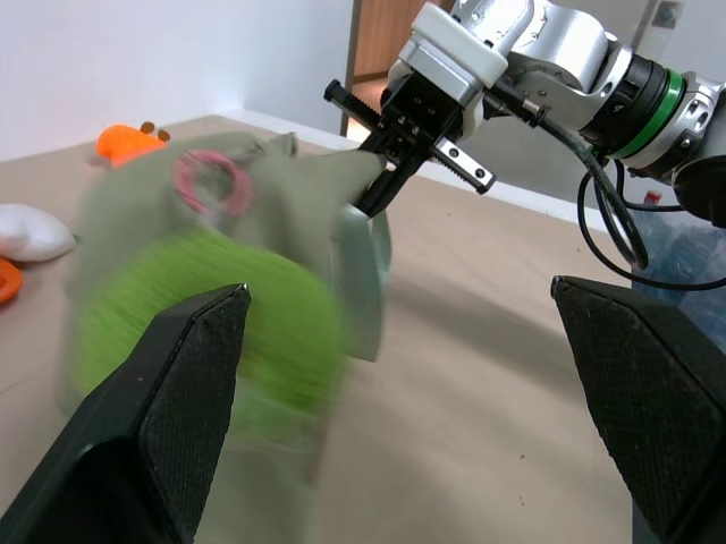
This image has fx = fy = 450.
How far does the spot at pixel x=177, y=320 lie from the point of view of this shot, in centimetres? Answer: About 7.6 centimetres from the camera.
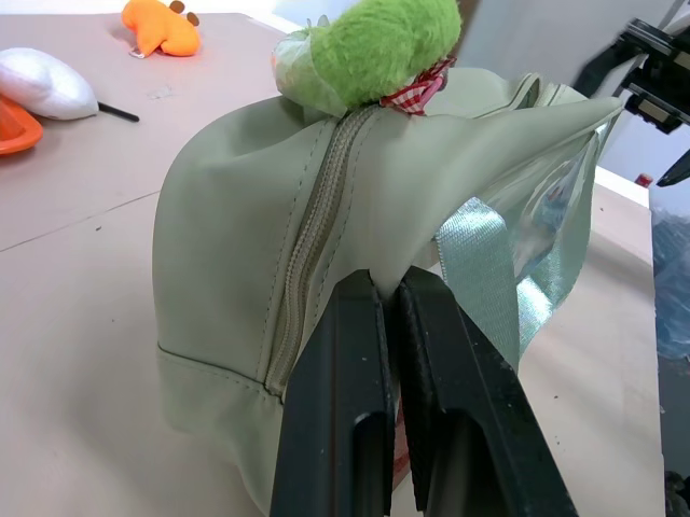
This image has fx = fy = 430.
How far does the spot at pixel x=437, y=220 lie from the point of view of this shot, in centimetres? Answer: About 9.6 centimetres from the camera.
